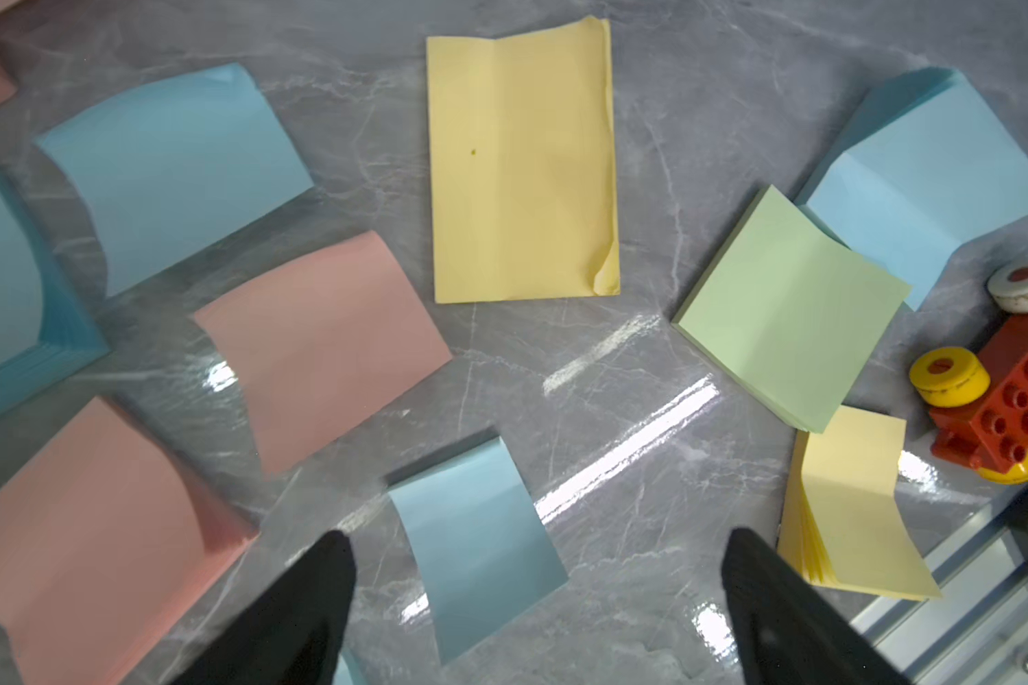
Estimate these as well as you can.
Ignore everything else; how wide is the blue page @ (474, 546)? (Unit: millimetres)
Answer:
52mm
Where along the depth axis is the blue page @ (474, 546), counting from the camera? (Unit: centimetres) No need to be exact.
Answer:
19cm
